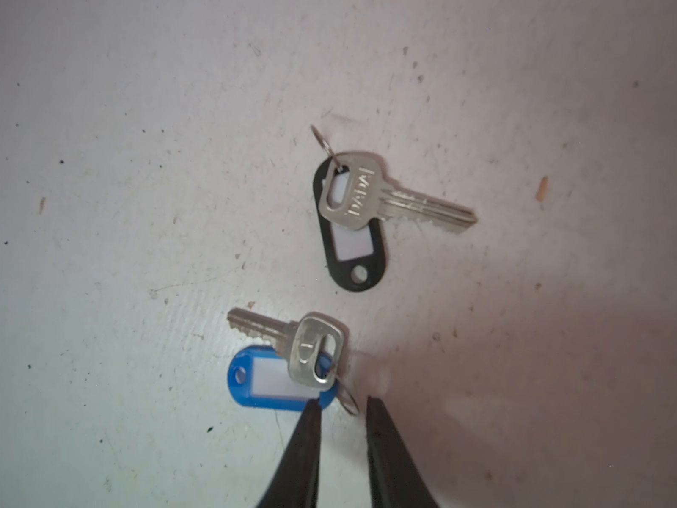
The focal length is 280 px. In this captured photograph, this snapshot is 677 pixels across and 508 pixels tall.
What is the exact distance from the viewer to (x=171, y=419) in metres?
0.137

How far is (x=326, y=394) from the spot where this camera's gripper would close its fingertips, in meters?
0.014

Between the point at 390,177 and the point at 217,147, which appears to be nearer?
the point at 390,177

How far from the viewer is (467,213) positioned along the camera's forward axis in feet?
0.312

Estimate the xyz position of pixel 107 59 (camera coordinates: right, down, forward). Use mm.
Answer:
(-120, -94, 148)

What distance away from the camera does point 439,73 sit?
9.8 cm

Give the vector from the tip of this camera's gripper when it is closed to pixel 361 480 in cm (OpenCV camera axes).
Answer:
(1.0, 3.1, 1.4)

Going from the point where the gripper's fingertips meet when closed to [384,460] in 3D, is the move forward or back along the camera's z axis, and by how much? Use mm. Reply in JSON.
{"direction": "back", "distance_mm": 27}

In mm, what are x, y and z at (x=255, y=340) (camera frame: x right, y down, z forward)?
(-36, 35, 122)

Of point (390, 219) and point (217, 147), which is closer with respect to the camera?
point (390, 219)

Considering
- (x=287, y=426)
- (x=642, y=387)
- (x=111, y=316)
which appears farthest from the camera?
(x=111, y=316)

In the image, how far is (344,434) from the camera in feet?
0.362

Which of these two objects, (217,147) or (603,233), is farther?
(217,147)

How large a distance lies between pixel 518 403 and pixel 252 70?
0.155 meters

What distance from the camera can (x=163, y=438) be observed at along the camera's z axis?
0.139m

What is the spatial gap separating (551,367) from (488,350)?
18mm

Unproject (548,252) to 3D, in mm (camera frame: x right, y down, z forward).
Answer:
(66, 0, 89)

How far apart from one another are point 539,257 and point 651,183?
3.4 cm

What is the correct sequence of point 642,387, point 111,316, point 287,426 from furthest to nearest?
point 111,316
point 287,426
point 642,387

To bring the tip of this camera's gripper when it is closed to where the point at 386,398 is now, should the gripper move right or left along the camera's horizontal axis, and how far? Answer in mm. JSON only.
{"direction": "right", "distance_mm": 18}

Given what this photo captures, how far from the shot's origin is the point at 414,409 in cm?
10.2

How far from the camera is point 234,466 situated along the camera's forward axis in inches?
4.98

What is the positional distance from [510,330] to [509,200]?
4.0cm

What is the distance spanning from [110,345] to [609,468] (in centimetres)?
21.1

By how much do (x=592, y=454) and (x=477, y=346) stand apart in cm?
4.2

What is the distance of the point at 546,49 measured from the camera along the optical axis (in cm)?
8.8

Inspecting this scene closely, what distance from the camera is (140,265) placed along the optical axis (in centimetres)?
14.2
